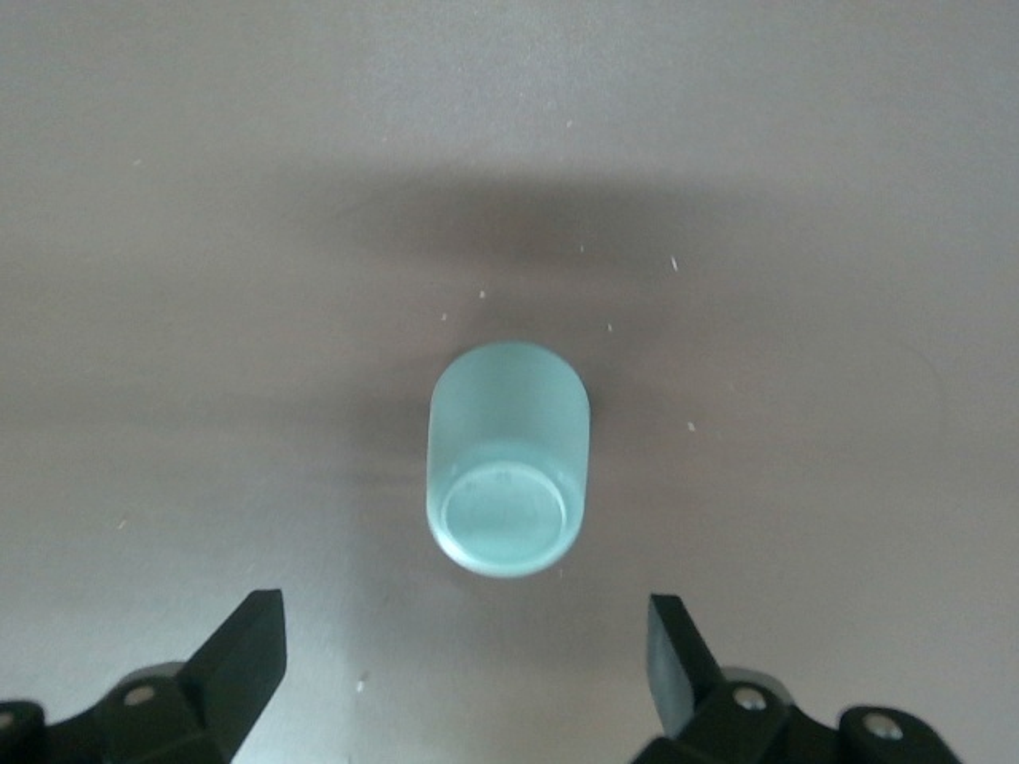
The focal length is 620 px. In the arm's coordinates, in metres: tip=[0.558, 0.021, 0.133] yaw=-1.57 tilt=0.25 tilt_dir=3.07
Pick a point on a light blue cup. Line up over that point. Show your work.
Light blue cup: at (511, 409)
Going straight down, the gripper lands at: (483, 499)
Gap right in the image ≈ 0.009 m
Gap up in the image ≈ 0.022 m
Image right, in the arm's axes = (cos(yaw), sin(yaw)) = (cos(-1.57), sin(-1.57)) = (0.001, -1.000)
Image up, in the arm's axes = (-sin(yaw), cos(yaw)) = (1.000, 0.001)
Move = gap right * image right + gap up * image up = 0.009 * (0.001, -1.000) + 0.022 * (1.000, 0.001) = (0.022, -0.009) m
New position = tip + move = (0.558, 0.021) + (0.022, -0.009) = (0.580, 0.012) m
Distance to move = sqrt(0.022^2 + (-0.009)^2) = 0.024 m
Already lined up (within 0.02 m)? 0.024 >= 0.02, so no
